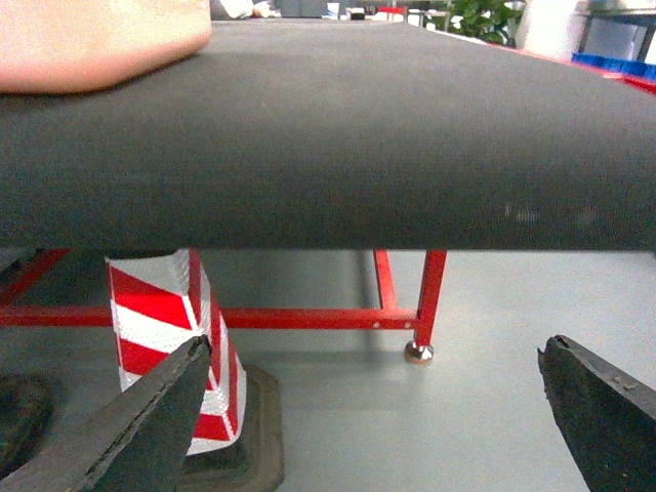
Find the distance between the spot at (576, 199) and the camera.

about 22.1 cm

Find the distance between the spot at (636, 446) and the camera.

about 7.1 cm

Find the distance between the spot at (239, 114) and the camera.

about 21.1 cm

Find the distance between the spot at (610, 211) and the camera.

about 22.4 cm

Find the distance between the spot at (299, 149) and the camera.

about 20.5 cm

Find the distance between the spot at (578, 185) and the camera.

about 21.5 cm

